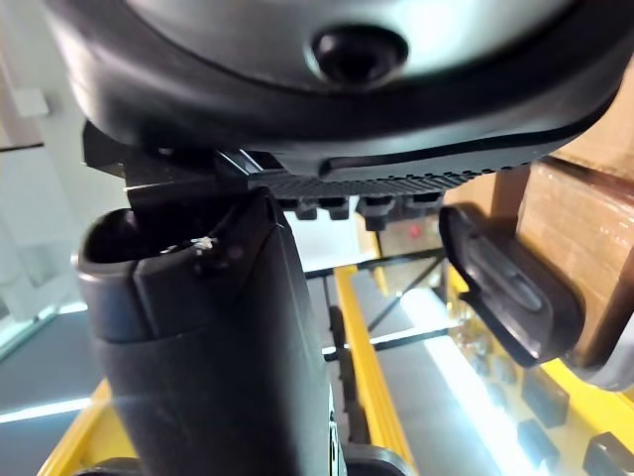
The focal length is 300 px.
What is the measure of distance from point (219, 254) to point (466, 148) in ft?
0.185

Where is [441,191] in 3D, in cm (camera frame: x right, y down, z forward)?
(4.2, -1.8, 10.5)

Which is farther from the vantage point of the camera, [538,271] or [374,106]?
[538,271]

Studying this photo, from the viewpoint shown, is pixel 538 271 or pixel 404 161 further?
pixel 538 271

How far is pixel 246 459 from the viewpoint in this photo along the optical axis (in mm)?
61

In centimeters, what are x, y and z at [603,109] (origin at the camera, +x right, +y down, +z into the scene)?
(5.9, -2.8, 6.2)

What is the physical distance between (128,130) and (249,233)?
31mm

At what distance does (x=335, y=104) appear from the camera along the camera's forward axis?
0.173 ft

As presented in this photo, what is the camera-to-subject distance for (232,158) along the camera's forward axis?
0.228 feet

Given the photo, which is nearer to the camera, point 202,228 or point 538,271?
point 202,228

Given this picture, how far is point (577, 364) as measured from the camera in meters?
0.367

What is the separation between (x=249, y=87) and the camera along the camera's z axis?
4.9 cm

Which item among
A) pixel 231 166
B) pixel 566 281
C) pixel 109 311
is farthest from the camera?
pixel 566 281

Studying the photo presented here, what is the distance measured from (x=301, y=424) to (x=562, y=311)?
15.74 inches

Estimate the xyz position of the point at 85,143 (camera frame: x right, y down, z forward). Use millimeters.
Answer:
(-59, -25, 74)

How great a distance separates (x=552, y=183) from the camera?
0.344 metres

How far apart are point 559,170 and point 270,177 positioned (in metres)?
0.381

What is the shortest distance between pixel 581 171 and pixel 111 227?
15.96 inches

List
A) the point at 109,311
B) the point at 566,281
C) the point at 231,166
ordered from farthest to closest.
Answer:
1. the point at 566,281
2. the point at 231,166
3. the point at 109,311

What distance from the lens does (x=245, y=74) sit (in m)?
0.048

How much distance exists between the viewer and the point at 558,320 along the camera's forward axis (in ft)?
1.152

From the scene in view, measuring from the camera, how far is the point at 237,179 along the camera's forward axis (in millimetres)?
69

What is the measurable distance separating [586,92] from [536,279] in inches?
15.12
